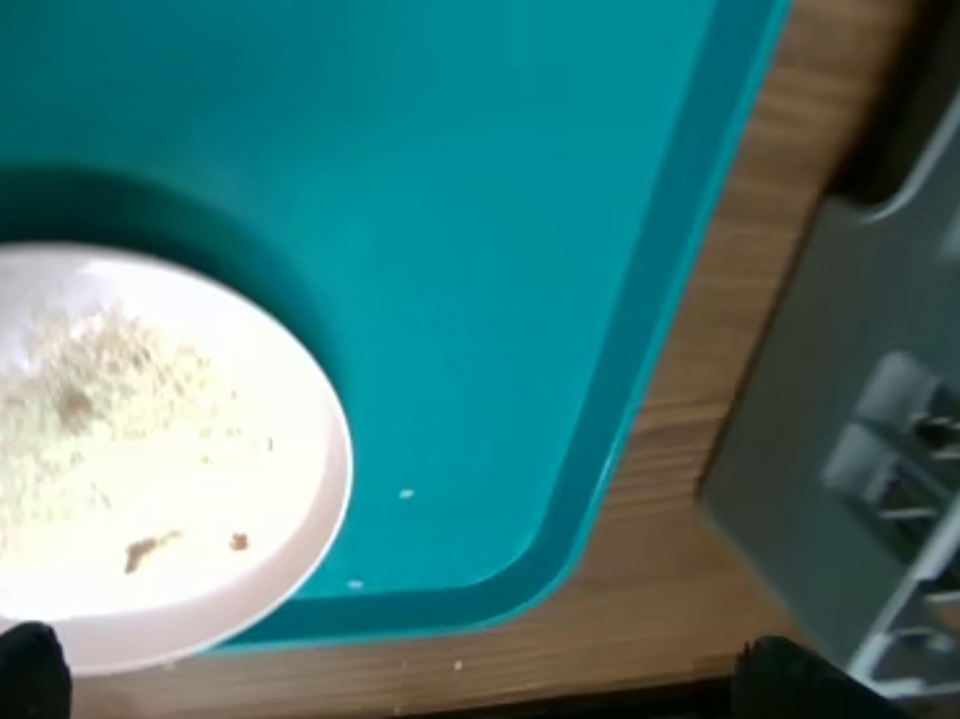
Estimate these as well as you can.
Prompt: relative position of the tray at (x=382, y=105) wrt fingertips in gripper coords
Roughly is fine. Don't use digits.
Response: Left: zero inches, up: one inch, forward: seven inches.

